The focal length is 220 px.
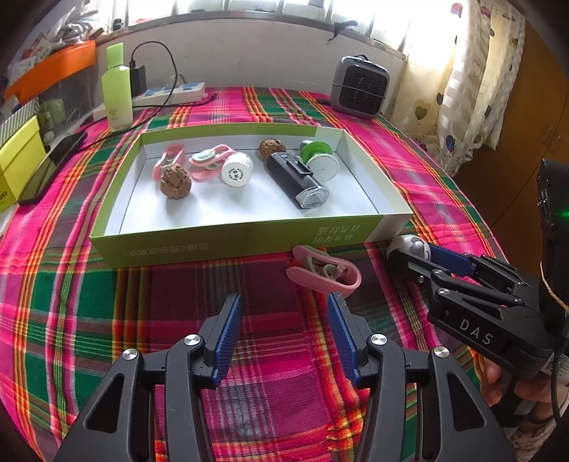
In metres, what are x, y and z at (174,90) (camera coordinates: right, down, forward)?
(-0.217, -0.296, 0.314)

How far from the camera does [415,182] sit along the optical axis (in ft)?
0.890

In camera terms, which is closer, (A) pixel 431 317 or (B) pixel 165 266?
(A) pixel 431 317

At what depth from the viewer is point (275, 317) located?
0.131m

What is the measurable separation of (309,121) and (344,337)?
0.328 m

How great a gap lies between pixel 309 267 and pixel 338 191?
0.353 ft

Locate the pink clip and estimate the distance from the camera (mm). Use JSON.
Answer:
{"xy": [322, 272], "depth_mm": 140}

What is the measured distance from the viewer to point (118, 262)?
122 mm

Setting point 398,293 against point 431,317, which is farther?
point 398,293

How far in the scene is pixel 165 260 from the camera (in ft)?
0.434

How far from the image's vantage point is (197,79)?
437 mm

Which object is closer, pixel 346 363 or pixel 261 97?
pixel 346 363

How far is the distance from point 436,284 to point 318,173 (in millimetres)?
147

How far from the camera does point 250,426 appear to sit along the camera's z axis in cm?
8.7

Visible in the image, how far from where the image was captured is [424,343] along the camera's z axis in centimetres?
13.0

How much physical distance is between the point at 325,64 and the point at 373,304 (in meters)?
0.653

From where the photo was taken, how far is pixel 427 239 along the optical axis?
0.198 metres

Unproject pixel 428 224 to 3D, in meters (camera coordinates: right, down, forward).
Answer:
(0.167, -0.020, 0.214)
